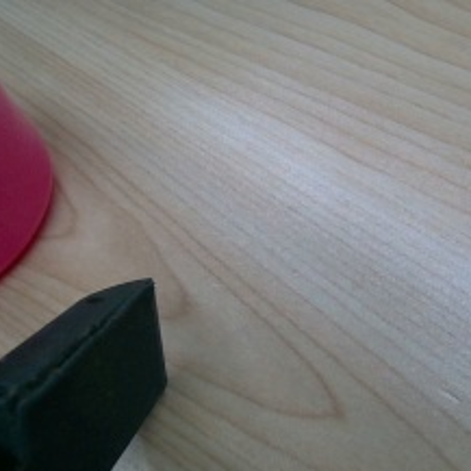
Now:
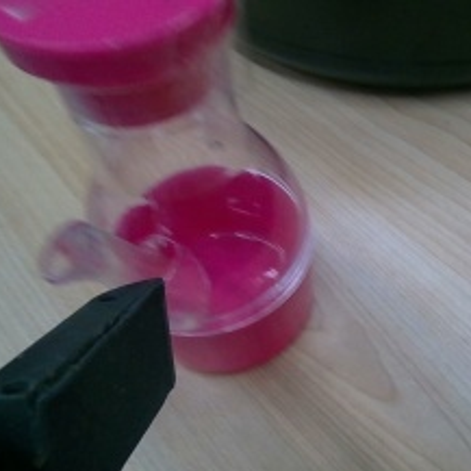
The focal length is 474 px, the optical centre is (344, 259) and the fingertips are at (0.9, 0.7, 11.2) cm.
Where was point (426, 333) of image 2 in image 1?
[235, 210]
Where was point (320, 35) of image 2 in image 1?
out of view
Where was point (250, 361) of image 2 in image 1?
out of view
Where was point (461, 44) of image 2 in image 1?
out of view
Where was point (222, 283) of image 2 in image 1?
out of view
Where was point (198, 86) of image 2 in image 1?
out of view
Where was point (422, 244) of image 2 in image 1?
[228, 92]
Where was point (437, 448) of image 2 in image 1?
[254, 373]
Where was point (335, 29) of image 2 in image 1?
out of view
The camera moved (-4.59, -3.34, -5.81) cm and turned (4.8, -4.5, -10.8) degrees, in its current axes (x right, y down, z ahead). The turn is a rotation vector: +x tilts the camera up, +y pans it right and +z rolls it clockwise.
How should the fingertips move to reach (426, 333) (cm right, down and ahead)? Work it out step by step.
Same point in image 1: (235, 210)
Lens distortion: small
Without the rotation = (235, 210) rotated by (-4.8, 4.5, 10.8) degrees = (281, 234)
Shift in x = 281 − 426 = -145 px
Pixels from centre = 281 − 344 = -63 px
Depth = (focal length × move right − pixels from centre × move ahead) ÷ shift = (474 × (-4.59) − (-63) × (-5.81)) ÷ (-145) = (-2175.66 − 366.03) ÷ (-145) = -2541.69 ÷ (-145) = 17.5 cm
Right of the camera = (x − centre x) × depth ÷ focal length = (426 − 344) × 17.5 ÷ 474 = 3.0 cm
Down from the camera = (y − centre y) × depth ÷ focal length = (333 − 259) × 17.5 ÷ 474 = 2.7 cm
Offset = (right, down, depth) − fingertips = (3.0, 2.7, 17.5) − (0.9, 0.7, 11.2) = (2.1, 2.0, 6.3) cm
Between the fingers? no
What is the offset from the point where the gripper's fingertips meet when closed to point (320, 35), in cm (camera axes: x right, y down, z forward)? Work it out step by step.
Same point in image 1: out of view, so can't triangulate
Depth by eye ≈ 21.5 cm
Right of the camera = (x − centre x) × depth ÷ focal length = (320 − 344) × 21.5 ÷ 474 = -1.1 cm
Down from the camera = (y − centre y) × depth ÷ focal length = (35 − 259) × 21.5 ÷ 474 = -10.2 cm
Offset = (right, down, depth) − fingertips = (-1.1, -10.2, 21.5) − (0.9, 0.7, 11.2) = (-2.0, -10.9, 10.3) cm
Between the fingers? no
